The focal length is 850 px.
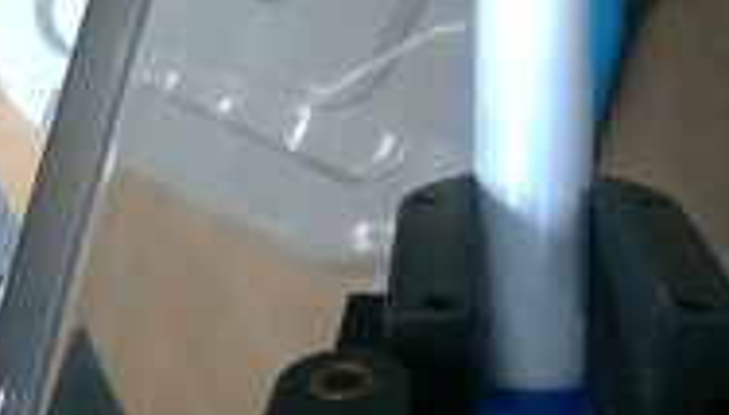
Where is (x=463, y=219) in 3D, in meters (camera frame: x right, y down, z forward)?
(0.011, 0.001, 0.094)

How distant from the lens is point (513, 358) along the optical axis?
96 millimetres

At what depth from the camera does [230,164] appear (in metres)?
0.24

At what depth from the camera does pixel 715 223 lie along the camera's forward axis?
0.19 metres

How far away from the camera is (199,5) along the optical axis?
244 mm

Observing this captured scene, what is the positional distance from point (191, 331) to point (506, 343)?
0.16 metres

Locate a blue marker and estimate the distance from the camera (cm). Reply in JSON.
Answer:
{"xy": [529, 40], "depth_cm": 9.7}

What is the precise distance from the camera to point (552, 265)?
3.78 inches

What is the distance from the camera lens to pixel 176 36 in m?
0.25

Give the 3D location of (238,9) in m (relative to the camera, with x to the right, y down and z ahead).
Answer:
(-0.034, -0.055, 0.239)

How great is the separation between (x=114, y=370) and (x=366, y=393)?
201 mm

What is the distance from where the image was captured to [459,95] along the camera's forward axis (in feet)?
0.68

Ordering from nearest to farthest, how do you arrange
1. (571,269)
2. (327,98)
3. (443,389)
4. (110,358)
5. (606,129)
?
1. (443,389)
2. (571,269)
3. (606,129)
4. (327,98)
5. (110,358)

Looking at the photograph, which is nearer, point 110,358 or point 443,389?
point 443,389

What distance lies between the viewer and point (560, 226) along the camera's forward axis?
3.80 inches

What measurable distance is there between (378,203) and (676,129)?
0.07 metres

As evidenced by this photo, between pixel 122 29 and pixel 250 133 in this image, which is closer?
pixel 122 29

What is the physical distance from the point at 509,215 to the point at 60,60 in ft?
0.67
